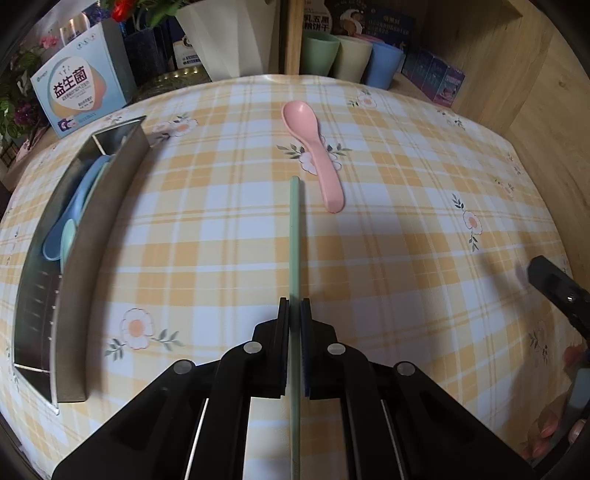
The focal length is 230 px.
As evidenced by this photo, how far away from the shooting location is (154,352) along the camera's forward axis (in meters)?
0.118

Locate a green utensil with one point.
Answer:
(68, 236)

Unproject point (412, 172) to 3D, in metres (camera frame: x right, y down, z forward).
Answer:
(0.127, -0.077, 0.210)

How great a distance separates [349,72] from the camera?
1.040 ft

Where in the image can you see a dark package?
(316, 16)

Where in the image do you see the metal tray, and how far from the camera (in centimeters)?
[99, 236], 13.9 centimeters

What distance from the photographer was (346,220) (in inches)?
6.85

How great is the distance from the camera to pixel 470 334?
133mm

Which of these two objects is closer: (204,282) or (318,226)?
(204,282)

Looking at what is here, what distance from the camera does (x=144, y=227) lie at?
0.160 m

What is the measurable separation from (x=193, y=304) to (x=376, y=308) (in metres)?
0.122

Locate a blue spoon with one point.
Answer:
(74, 210)

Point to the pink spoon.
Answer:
(312, 147)

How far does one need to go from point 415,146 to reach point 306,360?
27.5cm

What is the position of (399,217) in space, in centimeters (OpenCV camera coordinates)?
(9.1, -2.4, 18.0)

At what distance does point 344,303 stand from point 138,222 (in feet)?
0.583

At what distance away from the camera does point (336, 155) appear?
21.1 cm

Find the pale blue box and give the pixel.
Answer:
(79,96)

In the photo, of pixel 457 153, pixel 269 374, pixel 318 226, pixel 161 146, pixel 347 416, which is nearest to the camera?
pixel 347 416

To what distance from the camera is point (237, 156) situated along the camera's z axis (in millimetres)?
202

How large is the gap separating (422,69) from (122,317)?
72.3cm

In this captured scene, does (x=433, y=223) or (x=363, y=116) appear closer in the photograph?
(x=433, y=223)

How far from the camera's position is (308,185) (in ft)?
0.616
